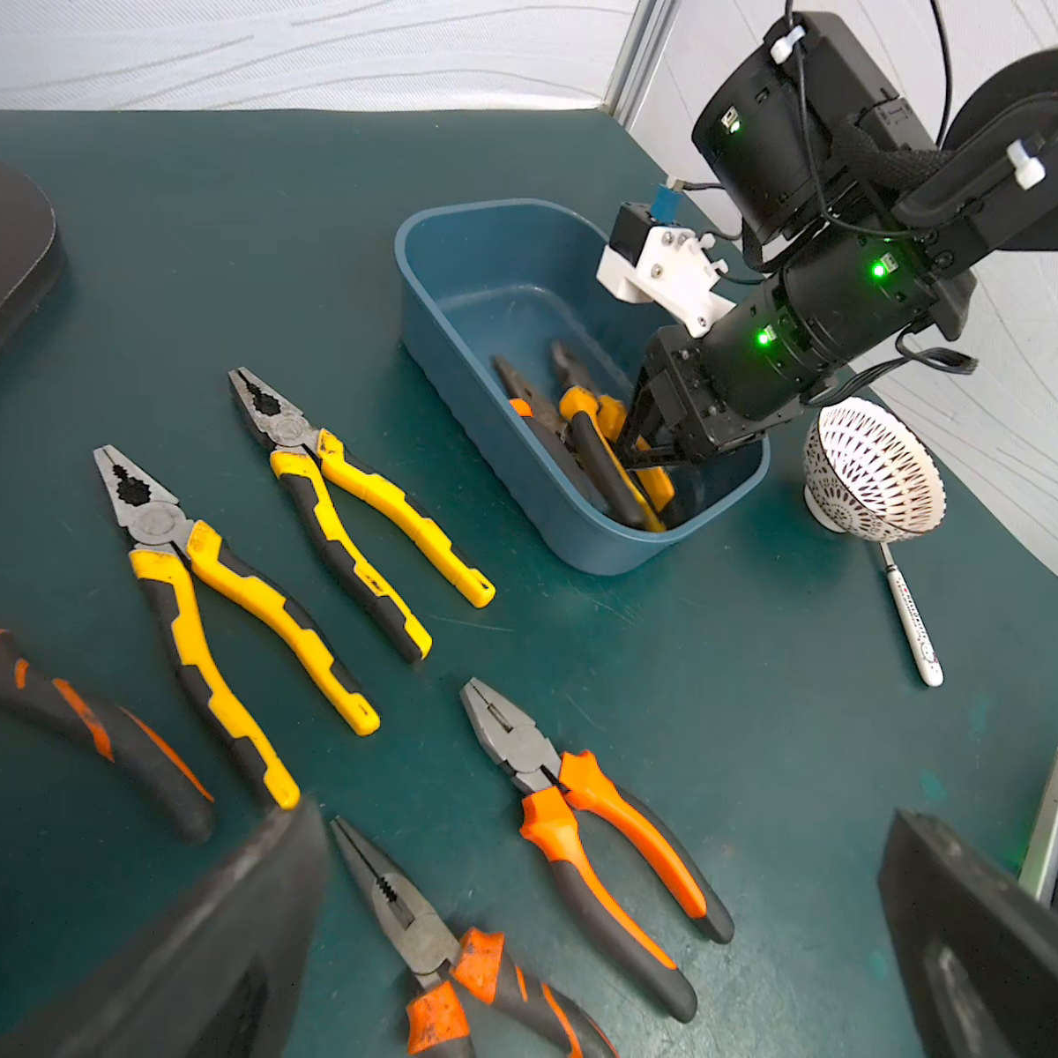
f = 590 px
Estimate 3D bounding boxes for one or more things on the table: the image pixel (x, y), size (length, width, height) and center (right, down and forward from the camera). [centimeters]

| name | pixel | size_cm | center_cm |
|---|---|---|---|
| orange and black pliers | [555, 785] | [15.4, 4.9, 1.8] | [2.2, 12.8, 27.2] |

